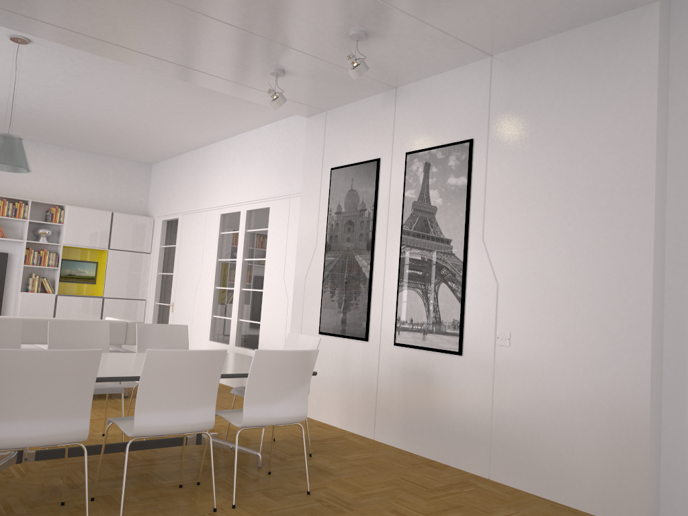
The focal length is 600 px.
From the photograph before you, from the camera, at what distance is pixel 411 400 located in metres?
5.15

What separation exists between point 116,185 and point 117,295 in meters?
2.00

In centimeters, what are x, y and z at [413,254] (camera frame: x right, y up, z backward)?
(62, -8, -530)

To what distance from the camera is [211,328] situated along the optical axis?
8.58 meters

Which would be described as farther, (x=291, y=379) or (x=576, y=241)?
(x=576, y=241)

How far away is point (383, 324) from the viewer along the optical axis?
553cm

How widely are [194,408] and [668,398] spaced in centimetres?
288

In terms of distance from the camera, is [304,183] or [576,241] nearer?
[576,241]

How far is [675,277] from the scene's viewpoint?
12.3 feet

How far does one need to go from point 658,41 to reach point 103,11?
396cm

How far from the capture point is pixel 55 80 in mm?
6783

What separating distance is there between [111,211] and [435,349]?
7.61 meters

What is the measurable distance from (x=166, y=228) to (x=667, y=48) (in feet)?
28.2

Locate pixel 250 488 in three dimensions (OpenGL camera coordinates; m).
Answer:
(-0.60, -1.57, -3.85)

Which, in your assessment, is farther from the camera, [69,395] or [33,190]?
[33,190]

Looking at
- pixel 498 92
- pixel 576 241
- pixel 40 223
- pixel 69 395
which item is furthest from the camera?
pixel 40 223

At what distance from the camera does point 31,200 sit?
31.1ft

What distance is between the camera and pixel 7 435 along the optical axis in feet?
9.11

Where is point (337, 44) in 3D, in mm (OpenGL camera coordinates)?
(-52, 1641, -4868)

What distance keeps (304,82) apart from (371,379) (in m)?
2.92

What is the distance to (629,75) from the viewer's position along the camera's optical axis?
395cm

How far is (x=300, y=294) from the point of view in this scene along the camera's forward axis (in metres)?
6.62

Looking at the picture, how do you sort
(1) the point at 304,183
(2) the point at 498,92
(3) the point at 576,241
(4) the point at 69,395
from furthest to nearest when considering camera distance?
(1) the point at 304,183
(2) the point at 498,92
(3) the point at 576,241
(4) the point at 69,395
